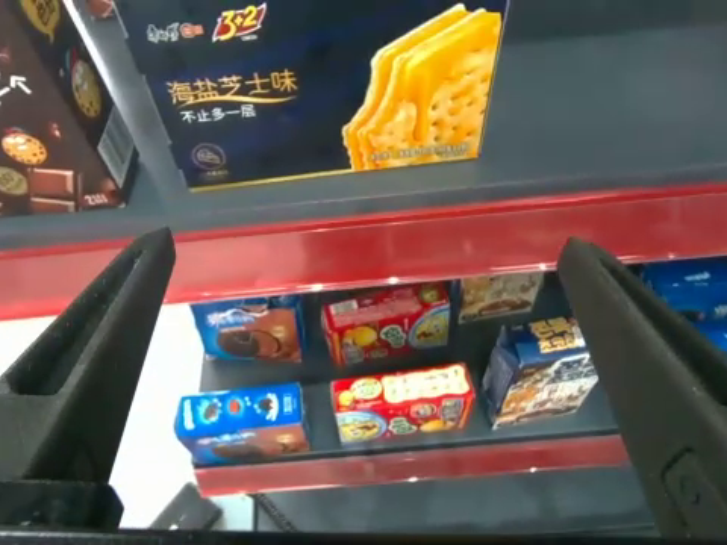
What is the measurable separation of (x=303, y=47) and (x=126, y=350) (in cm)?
15.7

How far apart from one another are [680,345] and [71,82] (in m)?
0.238

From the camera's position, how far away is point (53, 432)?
6.9 cm

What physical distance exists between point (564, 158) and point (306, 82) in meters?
0.134

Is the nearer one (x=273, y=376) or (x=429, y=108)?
(x=429, y=108)

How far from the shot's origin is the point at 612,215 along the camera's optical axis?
0.255 meters

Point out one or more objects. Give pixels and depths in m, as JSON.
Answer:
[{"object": "dark blue cracker box", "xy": [327, 84], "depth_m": 0.220}]

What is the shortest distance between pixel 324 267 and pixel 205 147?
8.3cm

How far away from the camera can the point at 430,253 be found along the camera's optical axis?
0.256 metres

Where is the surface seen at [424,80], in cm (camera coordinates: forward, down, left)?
(22.5, -8.6, -2.7)

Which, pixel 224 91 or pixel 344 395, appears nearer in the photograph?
pixel 224 91

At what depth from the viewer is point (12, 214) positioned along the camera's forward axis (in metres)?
0.245

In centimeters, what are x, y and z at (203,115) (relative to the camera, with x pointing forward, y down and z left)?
(22.3, -7.2, 7.3)

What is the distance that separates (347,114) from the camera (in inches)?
9.13

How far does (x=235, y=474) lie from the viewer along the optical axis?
54.8 cm

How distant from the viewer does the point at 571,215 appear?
0.253 meters

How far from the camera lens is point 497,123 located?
275mm

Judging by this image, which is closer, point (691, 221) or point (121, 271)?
point (121, 271)
